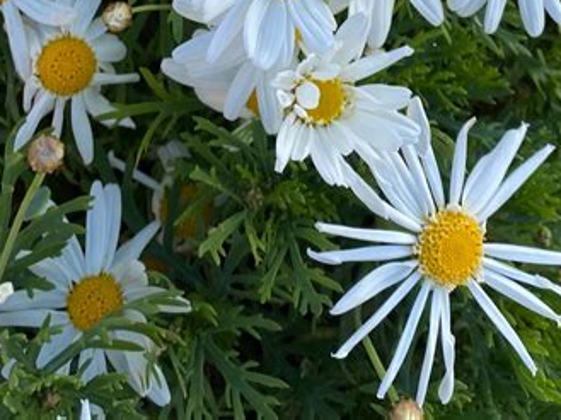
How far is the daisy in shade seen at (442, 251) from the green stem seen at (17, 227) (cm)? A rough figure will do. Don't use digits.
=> nine centimetres
